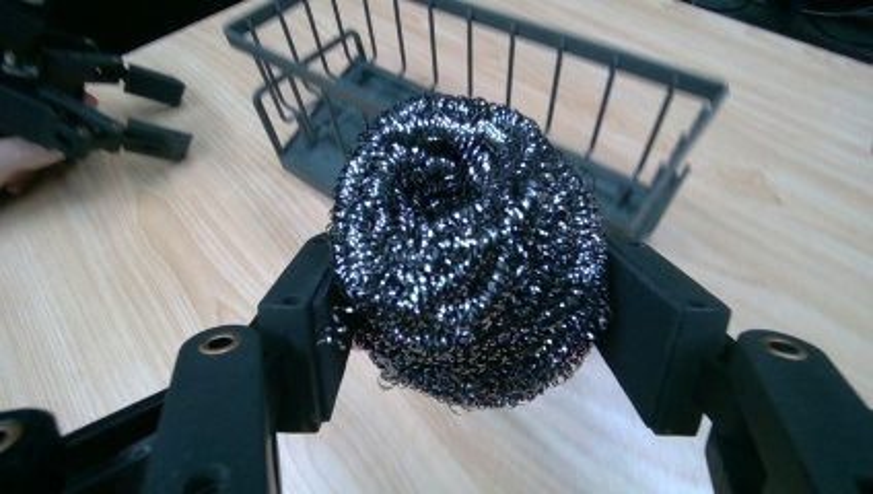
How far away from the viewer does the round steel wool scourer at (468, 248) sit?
7.5 centimetres

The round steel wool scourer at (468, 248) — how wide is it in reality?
5.1 centimetres

